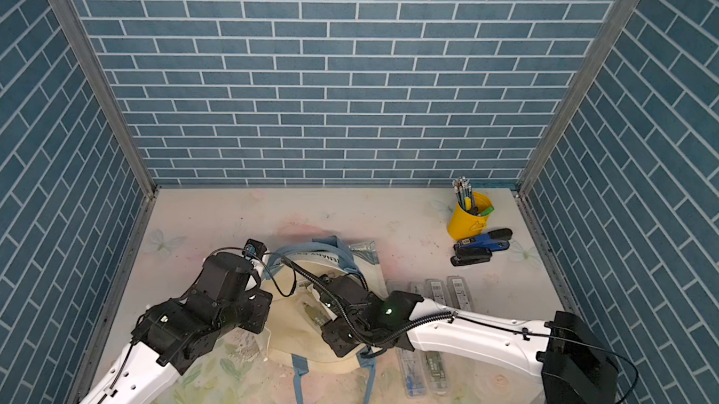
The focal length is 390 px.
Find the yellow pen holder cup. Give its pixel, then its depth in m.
(463, 225), 1.046 m
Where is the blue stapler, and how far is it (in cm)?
(498, 239), 107.2 cm
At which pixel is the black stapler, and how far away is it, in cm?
(464, 255), 104.8 cm
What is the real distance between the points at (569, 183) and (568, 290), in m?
0.289
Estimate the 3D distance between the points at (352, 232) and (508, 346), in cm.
67.3
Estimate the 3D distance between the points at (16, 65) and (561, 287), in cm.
136.3
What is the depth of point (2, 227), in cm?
70.4
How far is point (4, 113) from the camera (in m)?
0.705
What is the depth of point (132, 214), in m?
1.196
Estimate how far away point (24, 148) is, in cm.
74.9
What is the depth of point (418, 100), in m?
1.046
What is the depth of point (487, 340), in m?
0.502
